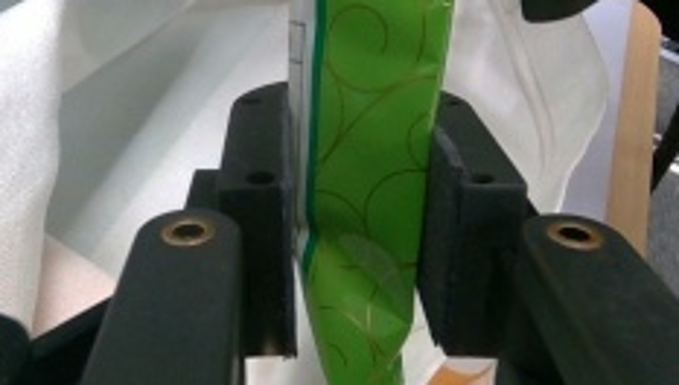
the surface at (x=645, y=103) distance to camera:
39 cm
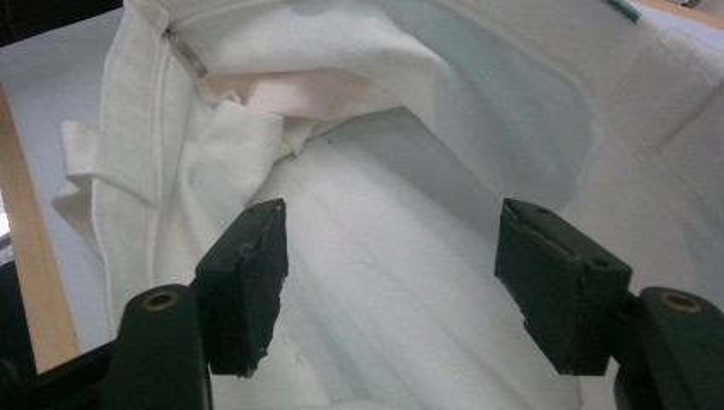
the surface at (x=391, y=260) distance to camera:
21 cm
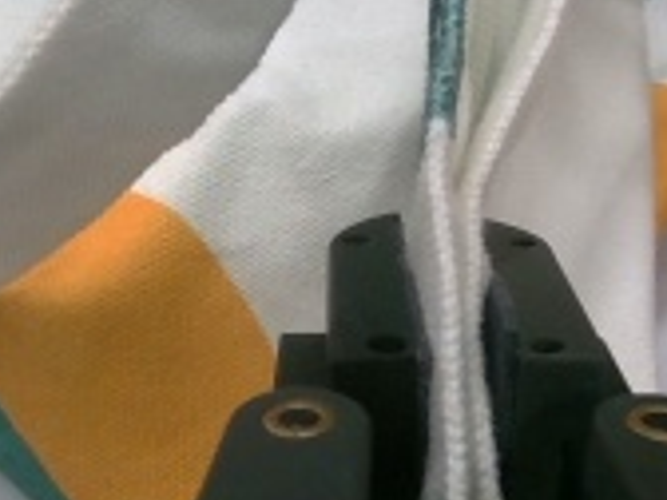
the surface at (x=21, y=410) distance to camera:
16 cm
